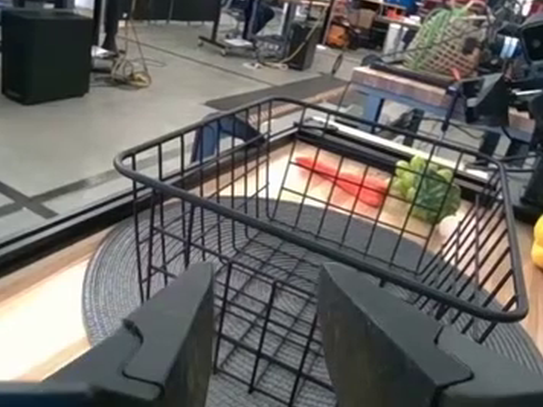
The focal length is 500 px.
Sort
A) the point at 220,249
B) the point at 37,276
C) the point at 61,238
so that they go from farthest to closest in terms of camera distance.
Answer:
the point at 220,249 > the point at 61,238 > the point at 37,276

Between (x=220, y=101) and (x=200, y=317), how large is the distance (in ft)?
14.418

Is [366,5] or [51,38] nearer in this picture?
[51,38]

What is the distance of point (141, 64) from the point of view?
4.630m

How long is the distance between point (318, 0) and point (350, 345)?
549.4 centimetres

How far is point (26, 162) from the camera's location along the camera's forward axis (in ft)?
8.343

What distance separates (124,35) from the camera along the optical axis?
16.851 ft

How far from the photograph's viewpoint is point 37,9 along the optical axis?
327.5cm

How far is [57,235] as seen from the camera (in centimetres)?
38.7

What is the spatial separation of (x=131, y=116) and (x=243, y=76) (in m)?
1.799

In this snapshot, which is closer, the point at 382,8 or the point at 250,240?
the point at 250,240

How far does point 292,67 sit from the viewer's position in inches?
216.11

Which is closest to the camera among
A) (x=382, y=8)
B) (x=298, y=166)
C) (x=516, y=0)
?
(x=298, y=166)

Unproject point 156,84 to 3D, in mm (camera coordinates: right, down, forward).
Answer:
(-1039, -1069, 4361)

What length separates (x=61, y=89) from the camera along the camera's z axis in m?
3.463

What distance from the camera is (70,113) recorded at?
3.331 meters

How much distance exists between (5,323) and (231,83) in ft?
15.689

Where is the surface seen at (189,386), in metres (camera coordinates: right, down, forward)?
(-0.012, 0.027, 0.071)

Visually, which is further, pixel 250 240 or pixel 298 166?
pixel 298 166

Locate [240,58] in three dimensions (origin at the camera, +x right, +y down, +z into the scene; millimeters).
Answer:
(-356, -1607, 5459)

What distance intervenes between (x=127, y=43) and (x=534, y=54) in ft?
16.486

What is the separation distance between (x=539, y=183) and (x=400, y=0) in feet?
16.477

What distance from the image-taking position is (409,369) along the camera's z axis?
0.221ft
